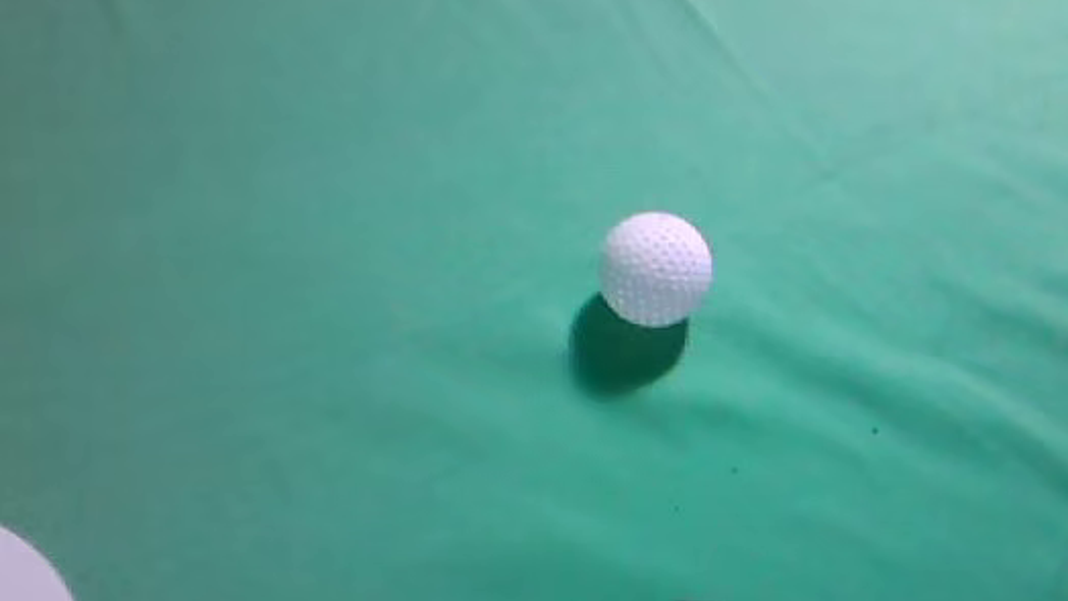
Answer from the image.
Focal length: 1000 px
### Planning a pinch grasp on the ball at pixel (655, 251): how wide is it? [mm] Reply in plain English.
The breadth of the ball at pixel (655, 251) is about 38 millimeters.

